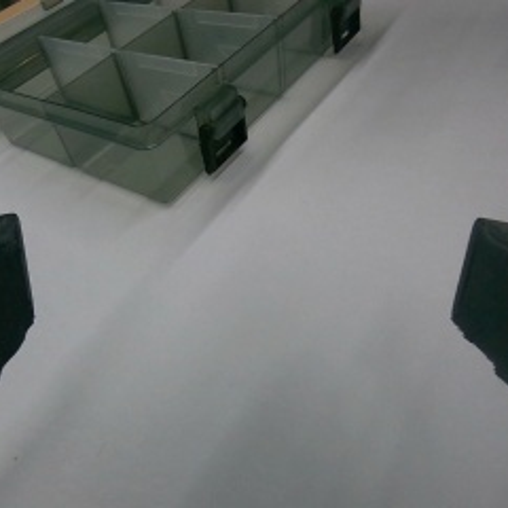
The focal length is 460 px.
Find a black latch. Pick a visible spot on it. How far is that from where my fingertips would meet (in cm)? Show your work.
Where the fingertips would meet: at (251, 280), depth ~ 11.2 cm
Black latch: at (221, 115), depth ~ 19.1 cm
Ahead = object depth - fingertip depth = 19.1 - 11.2 = 7.9 cm
Right of the fingertips ~ -0.5 cm
Down from the fingertips ~ -6.4 cm
Straight-line distance = sqrt(ahead**2 + right**2 + down**2) = sqrt(7.9**2 + (-0.5)**2 + (-6.4)**2) = 10.2 cm
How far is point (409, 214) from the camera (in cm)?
17.4
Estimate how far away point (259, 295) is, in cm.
16.3
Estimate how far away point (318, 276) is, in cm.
16.3
